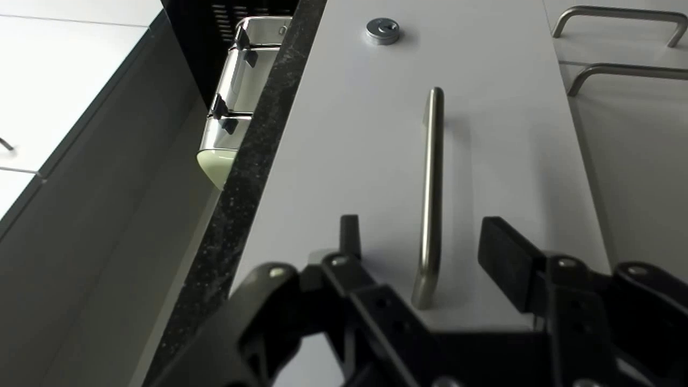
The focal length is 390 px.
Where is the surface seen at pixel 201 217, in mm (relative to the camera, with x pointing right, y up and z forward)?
(-352, -58, 951)

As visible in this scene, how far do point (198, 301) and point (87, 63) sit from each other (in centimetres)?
80.5

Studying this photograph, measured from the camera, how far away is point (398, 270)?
0.168 metres

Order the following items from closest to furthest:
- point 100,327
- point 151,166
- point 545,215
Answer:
point 545,215, point 100,327, point 151,166

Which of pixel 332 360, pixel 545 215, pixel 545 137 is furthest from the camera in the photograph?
pixel 545 137

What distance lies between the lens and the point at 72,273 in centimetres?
76.3

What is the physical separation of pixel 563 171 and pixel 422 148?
0.232 ft

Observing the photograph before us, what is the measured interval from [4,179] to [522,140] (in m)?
0.769

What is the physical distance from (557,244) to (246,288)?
0.137m

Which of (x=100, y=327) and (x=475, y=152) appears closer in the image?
(x=475, y=152)

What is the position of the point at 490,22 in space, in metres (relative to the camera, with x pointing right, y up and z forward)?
(0.100, 0.120, 0.275)

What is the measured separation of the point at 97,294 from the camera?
0.840 meters

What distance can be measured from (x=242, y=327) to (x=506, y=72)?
22.1 centimetres

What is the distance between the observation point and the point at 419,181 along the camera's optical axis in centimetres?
19.5

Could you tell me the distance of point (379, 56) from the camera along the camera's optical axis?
25.6 centimetres

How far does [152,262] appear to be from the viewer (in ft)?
2.907

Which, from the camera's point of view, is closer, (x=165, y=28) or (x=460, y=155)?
(x=460, y=155)

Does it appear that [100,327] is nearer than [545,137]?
No

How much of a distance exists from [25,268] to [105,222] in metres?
0.200

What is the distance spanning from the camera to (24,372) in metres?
0.692

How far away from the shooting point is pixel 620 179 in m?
0.267

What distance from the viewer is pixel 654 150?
0.929ft

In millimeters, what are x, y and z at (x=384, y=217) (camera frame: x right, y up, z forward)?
(17, -11, 183)
